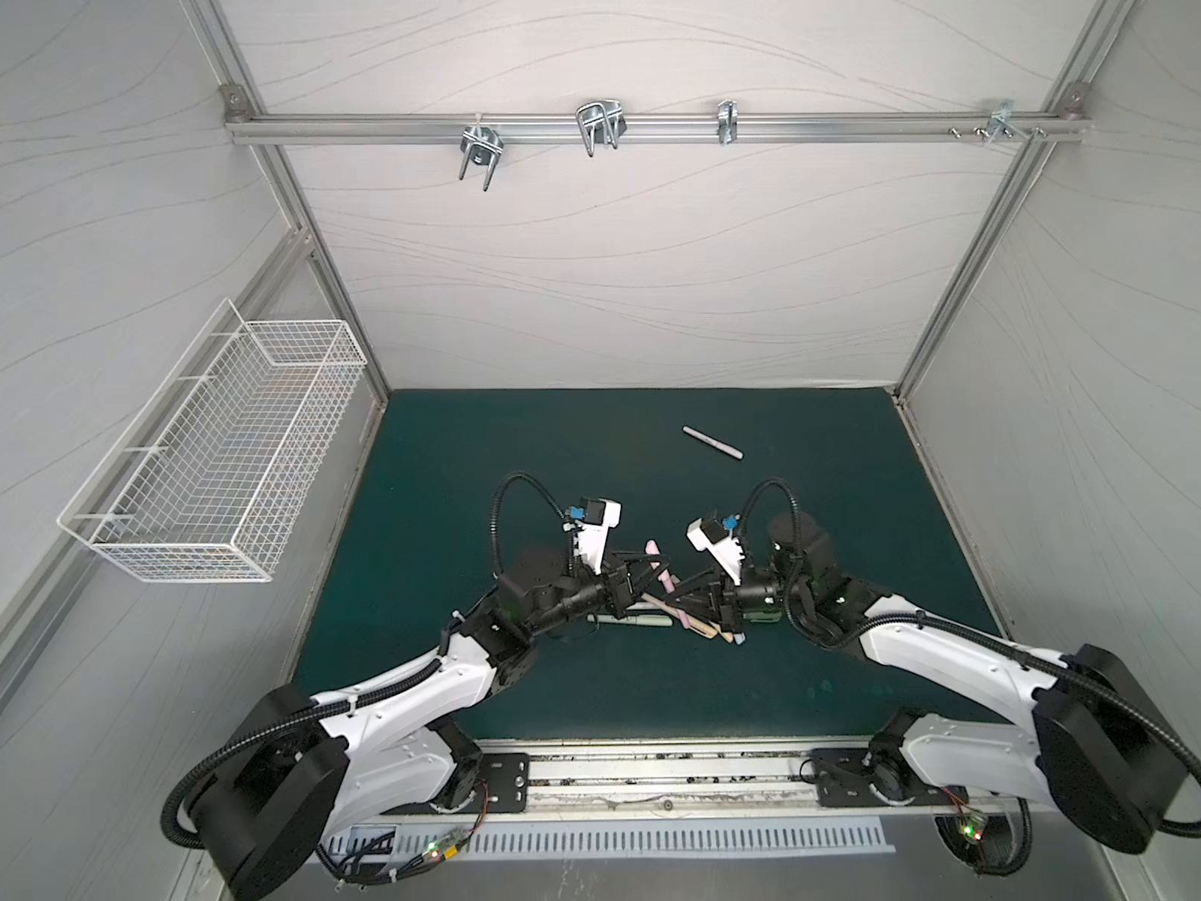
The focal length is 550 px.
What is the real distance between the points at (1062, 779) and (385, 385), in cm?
126.1
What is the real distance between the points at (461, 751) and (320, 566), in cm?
54.1
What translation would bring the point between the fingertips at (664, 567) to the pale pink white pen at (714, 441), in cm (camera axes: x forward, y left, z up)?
40.3, -13.5, 17.1
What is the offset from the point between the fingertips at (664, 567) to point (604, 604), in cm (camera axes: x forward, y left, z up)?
-6.0, 7.9, -3.2
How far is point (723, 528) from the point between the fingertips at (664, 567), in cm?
10.6
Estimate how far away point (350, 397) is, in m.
0.779
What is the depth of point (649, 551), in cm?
73.6
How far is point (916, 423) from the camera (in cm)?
126.1
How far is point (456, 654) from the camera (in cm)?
57.3
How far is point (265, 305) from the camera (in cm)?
81.8
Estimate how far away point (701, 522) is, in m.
0.718
